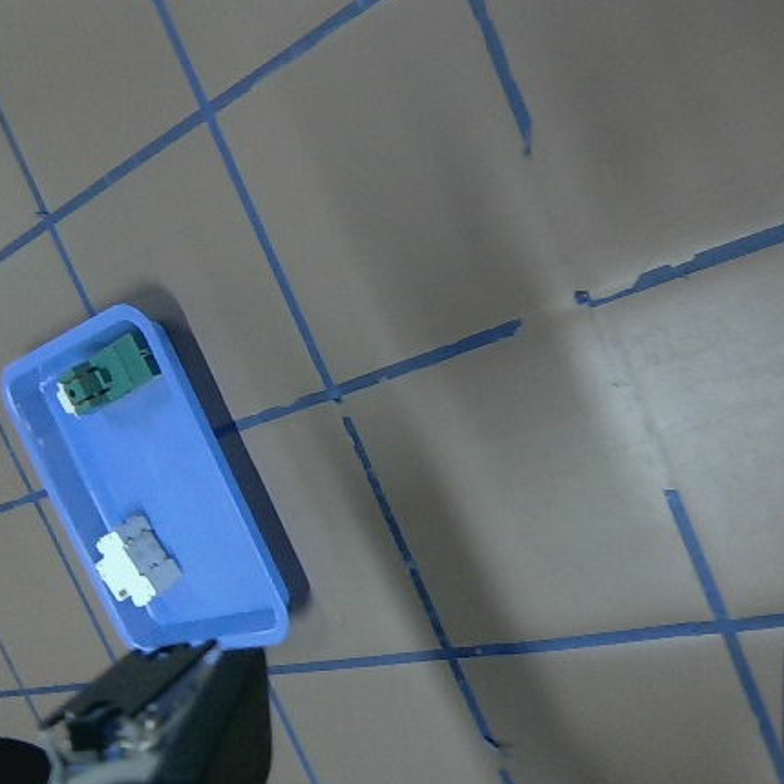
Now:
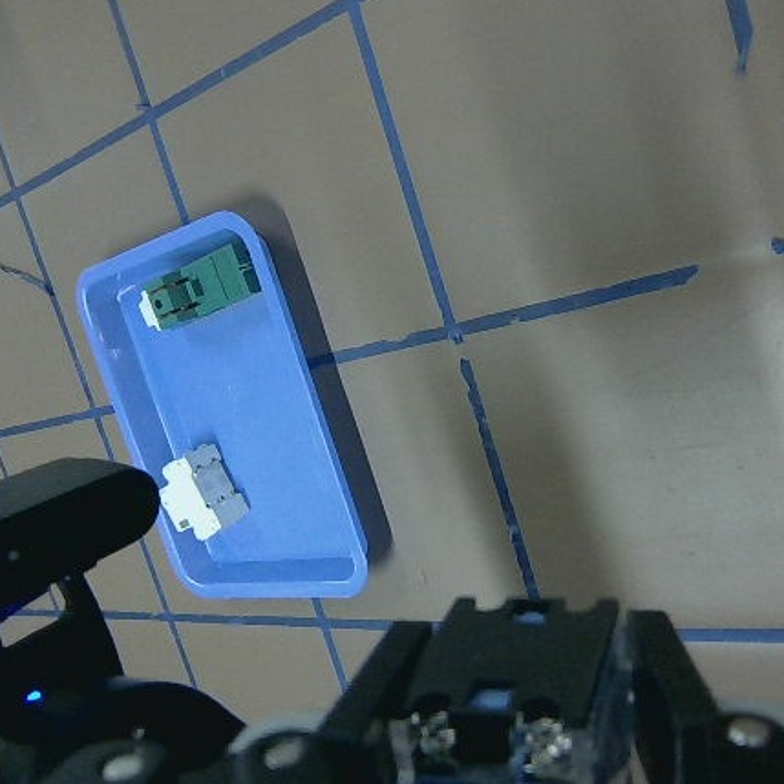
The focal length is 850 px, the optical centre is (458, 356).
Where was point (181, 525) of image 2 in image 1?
[121, 595]
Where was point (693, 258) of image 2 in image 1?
[516, 313]
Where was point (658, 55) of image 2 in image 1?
[462, 144]
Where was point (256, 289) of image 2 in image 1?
[157, 372]
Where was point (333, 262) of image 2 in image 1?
[223, 340]
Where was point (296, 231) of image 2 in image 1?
[188, 315]
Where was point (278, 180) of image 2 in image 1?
[167, 271]
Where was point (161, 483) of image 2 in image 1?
[96, 557]
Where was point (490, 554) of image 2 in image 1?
[393, 590]
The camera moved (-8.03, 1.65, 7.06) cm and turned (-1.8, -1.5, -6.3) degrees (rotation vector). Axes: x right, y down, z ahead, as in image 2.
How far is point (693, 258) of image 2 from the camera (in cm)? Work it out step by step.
In image 1: (516, 313)
Lens distortion: small
Without the rotation = (516, 313) rotated by (1.8, 1.5, 6.3) degrees = (544, 294)
Parallax in x = 544 - 693 = -149 px
Pixels from centre = 544 - 458 = 86 px
Depth = (focal length × move right - pixels from centre × move ahead) / parallax = (850 × (-8.03) - 86 × 7.06) / (-149) = (-6825.5 - 607.16) / (-149) = -7432.66 / (-149) = 49.9 cm
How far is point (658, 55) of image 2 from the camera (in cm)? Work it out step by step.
In image 1: (462, 144)
Lens distortion: small
Without the rotation = (462, 144) rotated by (1.8, 1.5, 6.3) degrees = (509, 118)
Parallax in x = 509 - 658 = -149 px
Pixels from centre = 509 - 458 = 51 px
Depth = (focal length × move right - pixels from centre × move ahead) / parallax = (850 × (-8.03) - 51 × 7.06) / (-149) = (-6825.5 - 360.06) / (-149) = -7185.56 / (-149) = 48.2 cm
